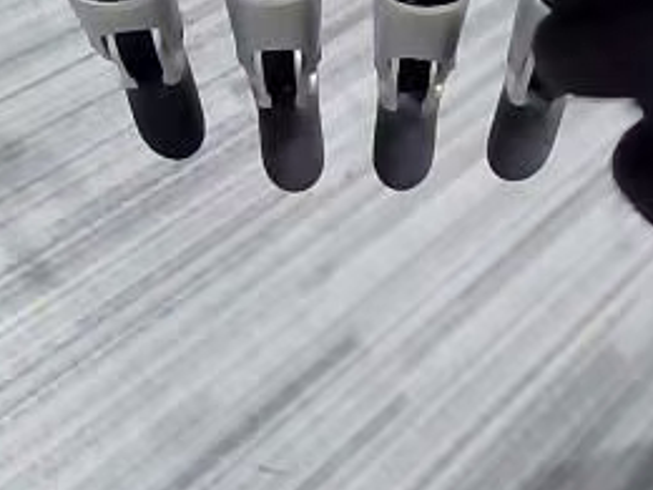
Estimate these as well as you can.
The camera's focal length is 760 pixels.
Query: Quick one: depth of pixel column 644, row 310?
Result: 27.7 in
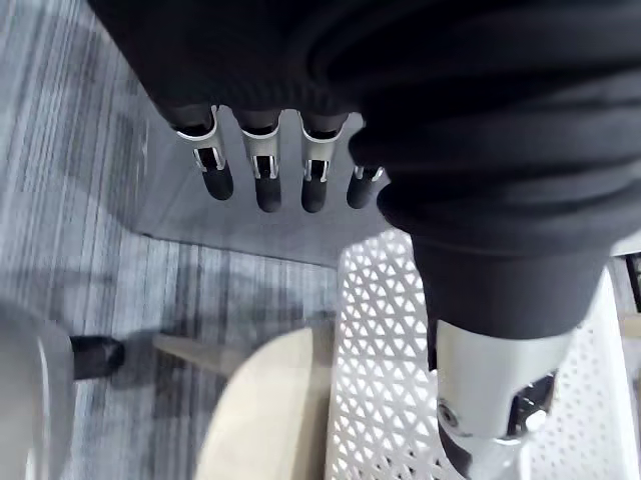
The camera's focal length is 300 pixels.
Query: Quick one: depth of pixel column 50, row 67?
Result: 19.6 in
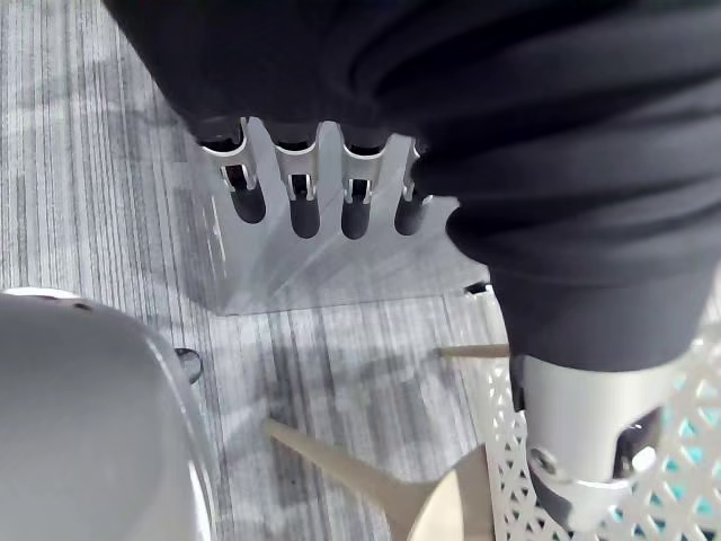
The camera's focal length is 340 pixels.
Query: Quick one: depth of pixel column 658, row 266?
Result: 2.2 in
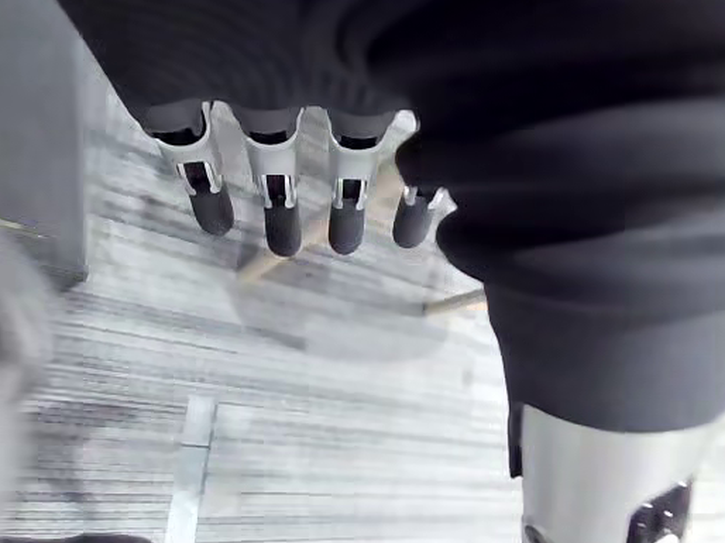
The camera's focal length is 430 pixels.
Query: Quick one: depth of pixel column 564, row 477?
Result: 3.1 in
